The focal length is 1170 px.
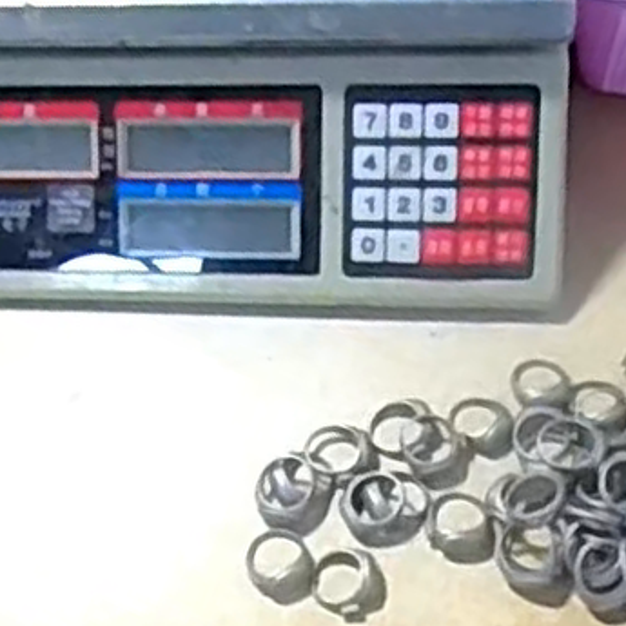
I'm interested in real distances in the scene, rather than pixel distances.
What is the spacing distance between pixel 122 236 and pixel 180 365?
0.059 meters

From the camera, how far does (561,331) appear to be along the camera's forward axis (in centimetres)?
47.1

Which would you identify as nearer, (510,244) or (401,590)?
(401,590)

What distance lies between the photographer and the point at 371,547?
42.0 centimetres

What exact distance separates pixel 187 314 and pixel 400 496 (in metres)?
0.121

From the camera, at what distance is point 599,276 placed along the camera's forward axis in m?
0.484

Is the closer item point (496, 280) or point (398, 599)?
point (398, 599)

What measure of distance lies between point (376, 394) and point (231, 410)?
0.057 meters

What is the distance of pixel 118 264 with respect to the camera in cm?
48.3

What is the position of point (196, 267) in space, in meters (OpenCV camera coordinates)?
(-0.048, -0.019, 0.481)

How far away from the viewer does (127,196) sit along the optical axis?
0.476 m

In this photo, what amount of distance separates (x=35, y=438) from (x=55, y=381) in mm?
27

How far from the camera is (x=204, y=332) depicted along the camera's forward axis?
482mm

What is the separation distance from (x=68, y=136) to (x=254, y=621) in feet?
0.684

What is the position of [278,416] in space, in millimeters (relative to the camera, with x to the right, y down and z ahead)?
(-13, 40, 452)

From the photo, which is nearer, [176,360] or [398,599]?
[398,599]

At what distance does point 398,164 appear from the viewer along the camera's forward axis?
464 millimetres

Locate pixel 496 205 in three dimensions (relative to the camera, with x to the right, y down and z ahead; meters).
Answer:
(0.072, -0.042, 0.464)

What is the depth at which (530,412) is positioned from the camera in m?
0.444

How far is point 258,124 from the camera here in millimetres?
468
